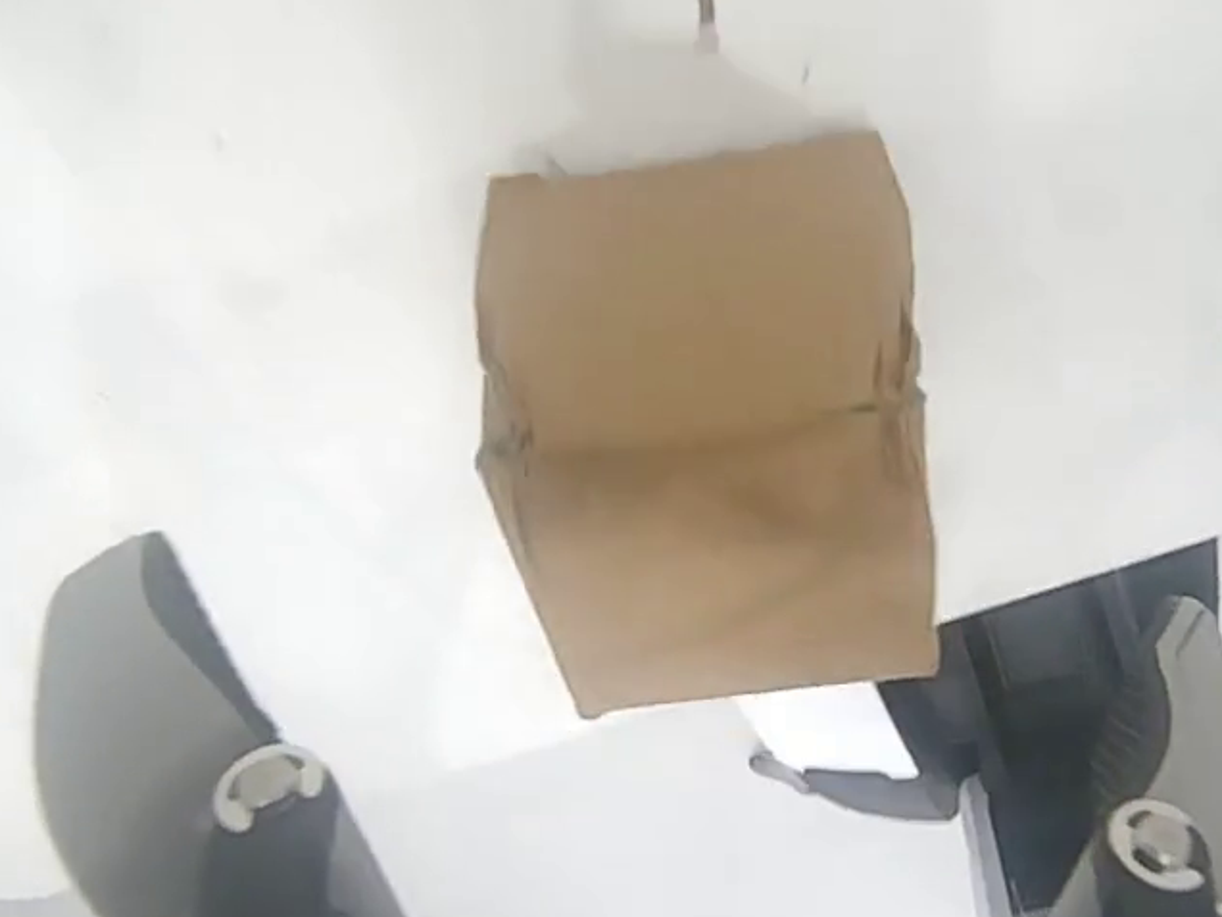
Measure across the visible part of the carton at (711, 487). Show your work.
Actual size ≈ 10.4 cm
Endpoints: (669, 163), (739, 696)
Apparent size = √((739 − 669)² + (696 − 163)²) = 538 px
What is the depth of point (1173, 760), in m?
0.100
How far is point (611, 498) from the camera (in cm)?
15.0
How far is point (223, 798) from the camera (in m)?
0.085
